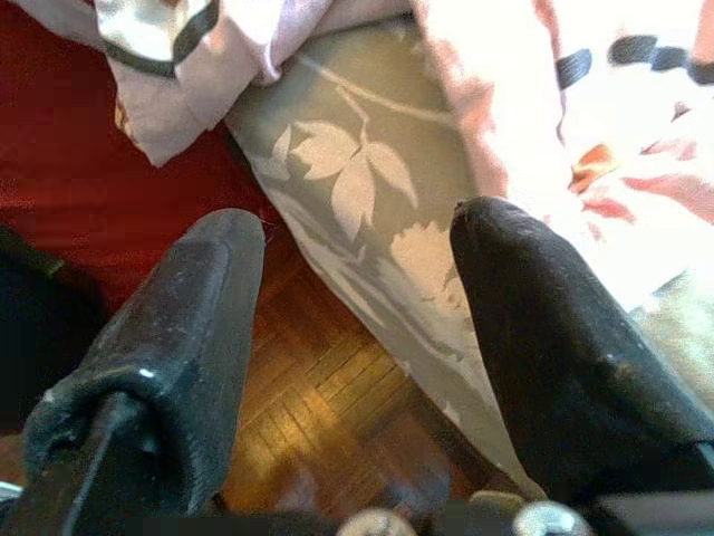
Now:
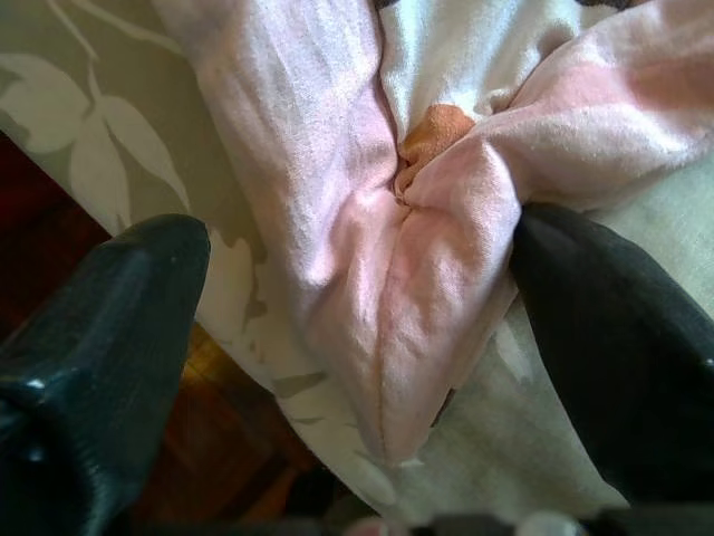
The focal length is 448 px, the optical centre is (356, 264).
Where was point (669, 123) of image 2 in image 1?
out of view
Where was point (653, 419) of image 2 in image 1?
on the gripper
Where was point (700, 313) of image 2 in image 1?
on the gripper
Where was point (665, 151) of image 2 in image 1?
out of view
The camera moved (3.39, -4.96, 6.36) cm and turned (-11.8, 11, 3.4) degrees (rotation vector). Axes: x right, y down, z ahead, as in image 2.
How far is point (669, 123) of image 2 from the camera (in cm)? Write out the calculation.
Match in image 1: out of view, so can't triangulate
Depth by eye ≈ 8.1 cm
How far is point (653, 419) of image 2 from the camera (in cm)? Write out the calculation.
Match in image 1: it moves with the camera, so can't triangulate
Depth by eye ≈ 6.1 cm
